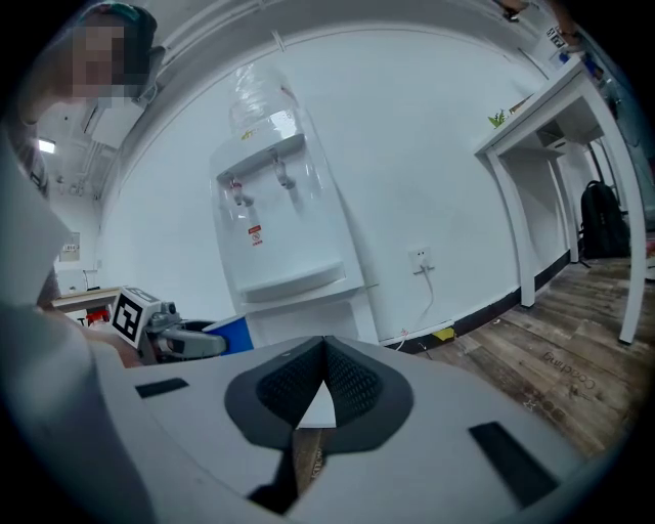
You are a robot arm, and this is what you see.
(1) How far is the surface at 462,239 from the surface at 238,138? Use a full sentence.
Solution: A straight line from the surface at 462,239 to the surface at 238,138 would be 80.9cm long.
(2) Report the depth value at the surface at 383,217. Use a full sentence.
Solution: The z-distance from the camera to the surface at 383,217 is 53.4cm.
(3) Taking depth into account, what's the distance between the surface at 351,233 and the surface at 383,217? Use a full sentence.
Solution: The direct distance between the surface at 351,233 and the surface at 383,217 works out to 13.2cm.
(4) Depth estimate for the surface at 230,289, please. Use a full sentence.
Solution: From the lens, the surface at 230,289 is about 31.9cm away.
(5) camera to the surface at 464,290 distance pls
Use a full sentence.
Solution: The depth of the surface at 464,290 is 49.1cm.
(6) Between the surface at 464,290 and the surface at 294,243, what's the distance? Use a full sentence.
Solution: From the surface at 464,290 to the surface at 294,243 it is 65.9cm.
